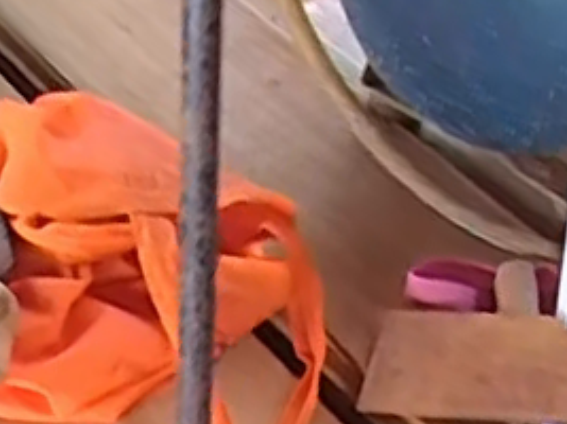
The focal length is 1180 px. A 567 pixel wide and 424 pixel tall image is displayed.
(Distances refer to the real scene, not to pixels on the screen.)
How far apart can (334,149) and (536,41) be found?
221 mm

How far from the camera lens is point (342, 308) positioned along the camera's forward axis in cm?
80.8

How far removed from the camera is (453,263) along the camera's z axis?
0.802m

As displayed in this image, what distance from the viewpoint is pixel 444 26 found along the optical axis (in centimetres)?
78.4

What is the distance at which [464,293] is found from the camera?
2.600ft

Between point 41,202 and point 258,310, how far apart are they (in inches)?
6.28

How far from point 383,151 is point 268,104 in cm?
23.6

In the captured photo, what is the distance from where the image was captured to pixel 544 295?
80.9 cm

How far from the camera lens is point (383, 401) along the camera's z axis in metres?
0.743

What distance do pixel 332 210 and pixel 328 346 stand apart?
0.135m

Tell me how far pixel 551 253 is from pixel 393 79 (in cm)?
17.3

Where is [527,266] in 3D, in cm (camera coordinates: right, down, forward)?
(16.4, 3.6, 78.4)

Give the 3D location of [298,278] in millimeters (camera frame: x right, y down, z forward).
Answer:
(11, 45, 790)

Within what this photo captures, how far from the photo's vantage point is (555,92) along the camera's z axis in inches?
29.27

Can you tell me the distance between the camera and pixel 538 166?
0.882m

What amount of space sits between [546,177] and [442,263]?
0.139m

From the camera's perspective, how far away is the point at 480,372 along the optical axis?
72.3cm

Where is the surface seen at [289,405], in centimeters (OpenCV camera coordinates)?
(0.4, 12.3, 74.6)

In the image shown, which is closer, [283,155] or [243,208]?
[243,208]
